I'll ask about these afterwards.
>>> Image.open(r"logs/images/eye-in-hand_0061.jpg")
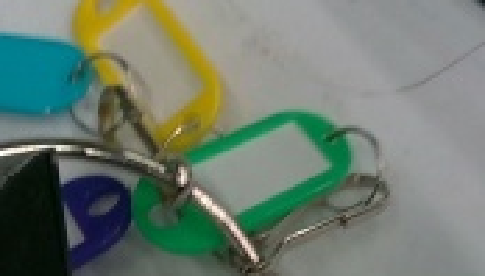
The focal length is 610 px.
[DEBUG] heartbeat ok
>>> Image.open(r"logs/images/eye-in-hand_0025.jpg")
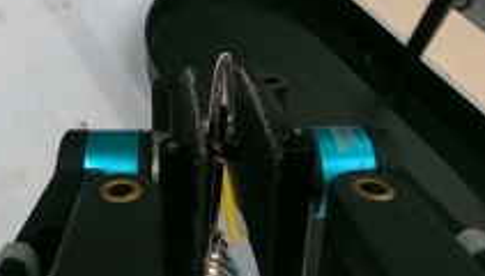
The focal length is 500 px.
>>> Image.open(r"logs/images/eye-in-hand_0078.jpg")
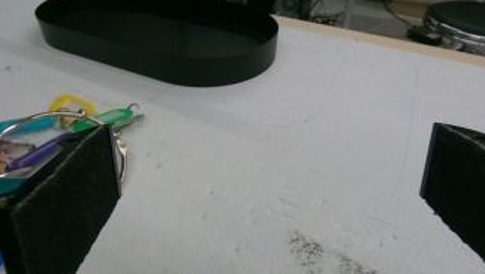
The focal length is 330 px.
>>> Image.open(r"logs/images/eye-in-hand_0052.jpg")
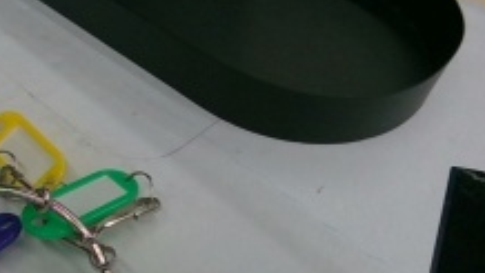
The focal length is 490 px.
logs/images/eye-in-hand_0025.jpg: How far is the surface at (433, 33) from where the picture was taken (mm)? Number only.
311
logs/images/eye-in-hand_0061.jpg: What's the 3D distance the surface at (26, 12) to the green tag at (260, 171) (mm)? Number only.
71
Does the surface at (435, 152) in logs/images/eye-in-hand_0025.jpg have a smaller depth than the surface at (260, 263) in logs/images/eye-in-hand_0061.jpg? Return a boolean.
False
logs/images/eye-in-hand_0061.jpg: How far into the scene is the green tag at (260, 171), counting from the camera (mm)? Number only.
125
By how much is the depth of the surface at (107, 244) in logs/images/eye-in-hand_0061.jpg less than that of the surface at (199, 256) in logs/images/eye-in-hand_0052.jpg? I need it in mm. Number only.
60
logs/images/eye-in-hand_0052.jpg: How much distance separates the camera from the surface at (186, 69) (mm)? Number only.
223
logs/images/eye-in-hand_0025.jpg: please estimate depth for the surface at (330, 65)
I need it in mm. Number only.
367
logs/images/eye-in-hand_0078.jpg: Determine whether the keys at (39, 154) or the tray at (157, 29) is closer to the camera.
keys
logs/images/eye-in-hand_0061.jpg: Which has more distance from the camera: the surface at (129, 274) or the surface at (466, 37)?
surface at (466, 37)
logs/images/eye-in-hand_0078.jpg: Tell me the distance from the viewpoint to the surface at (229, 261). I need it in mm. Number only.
172
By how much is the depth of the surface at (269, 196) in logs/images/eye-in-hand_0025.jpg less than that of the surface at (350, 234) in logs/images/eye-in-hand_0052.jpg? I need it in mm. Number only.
119
